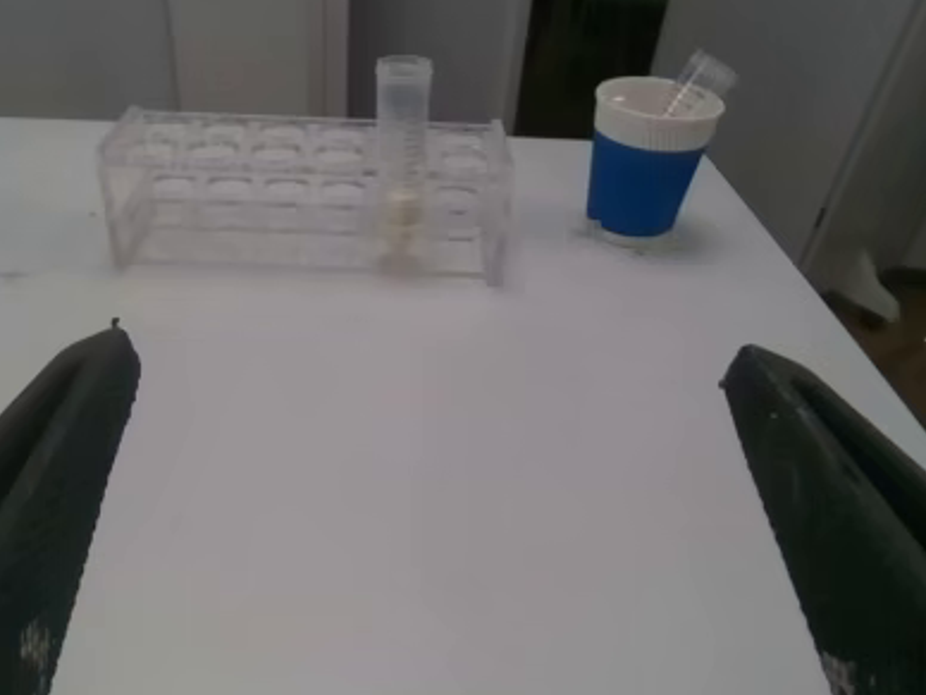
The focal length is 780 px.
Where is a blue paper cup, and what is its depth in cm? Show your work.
Pixel: (645, 158)
Endpoints: (647, 237), (661, 80)
Size in pixels = sqrt((661 - 647)**2 + (237 - 80)**2) = 158 px
Physical size ~ 10.2 cm
Depth = focal length * physical size / size in pixels = 780 * 10.2 / 158 = 50.4 cm
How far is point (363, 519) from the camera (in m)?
0.328
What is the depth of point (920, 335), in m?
1.690
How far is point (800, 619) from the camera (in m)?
0.294
